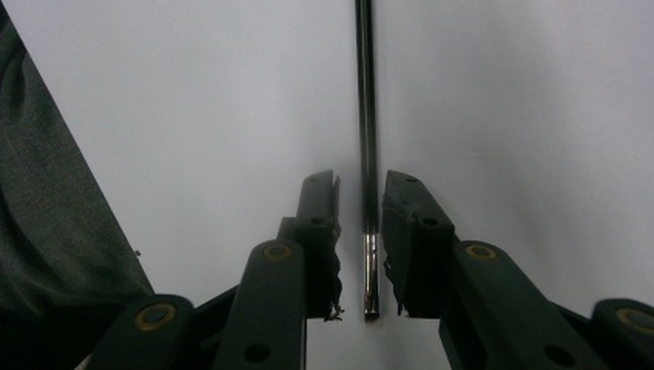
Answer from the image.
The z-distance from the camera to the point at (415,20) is 11.5 cm.
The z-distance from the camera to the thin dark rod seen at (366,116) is 11.8 cm.
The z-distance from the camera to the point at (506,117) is 11.7 cm.
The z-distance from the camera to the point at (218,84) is 12.2 cm.
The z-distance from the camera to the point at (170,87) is 12.3 cm.
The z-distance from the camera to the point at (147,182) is 12.8 cm.
